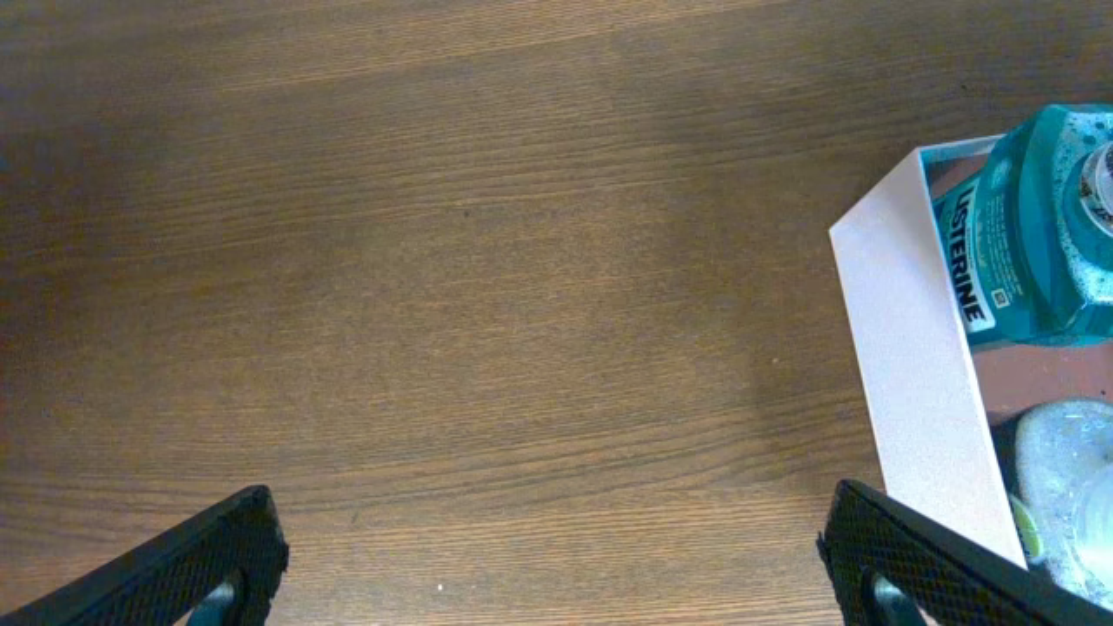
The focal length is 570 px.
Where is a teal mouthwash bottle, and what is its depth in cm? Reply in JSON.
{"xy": [1026, 216], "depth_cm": 17.6}
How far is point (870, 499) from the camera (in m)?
0.08
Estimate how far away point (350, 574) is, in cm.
30.1
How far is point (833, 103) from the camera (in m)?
0.33
